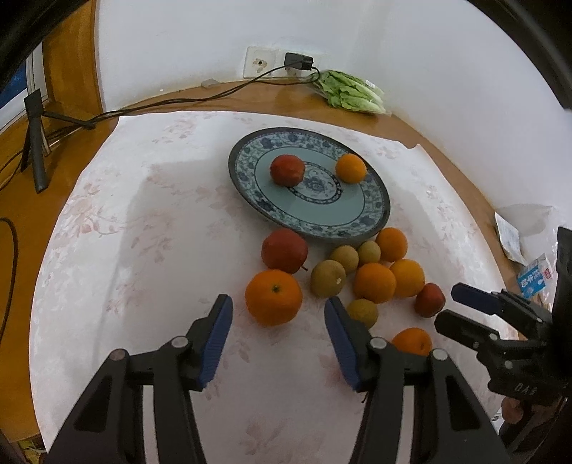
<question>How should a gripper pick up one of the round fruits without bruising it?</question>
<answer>Gently, around its middle</answer>
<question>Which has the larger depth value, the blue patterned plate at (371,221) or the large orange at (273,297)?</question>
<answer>the blue patterned plate</answer>
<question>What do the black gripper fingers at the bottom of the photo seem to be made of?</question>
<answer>Plastic or rubber</answer>
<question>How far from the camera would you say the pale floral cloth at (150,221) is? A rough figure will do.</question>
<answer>16cm</answer>
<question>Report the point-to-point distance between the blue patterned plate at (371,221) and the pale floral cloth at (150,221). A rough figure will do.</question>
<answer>20cm</answer>
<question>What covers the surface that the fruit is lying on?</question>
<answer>A pale patterned cloth covers most of the wooden table.</answer>
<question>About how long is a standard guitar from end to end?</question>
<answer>A standard full-size guitar is about one metre long.</answer>
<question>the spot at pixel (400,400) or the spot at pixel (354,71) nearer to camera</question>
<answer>the spot at pixel (400,400)</answer>
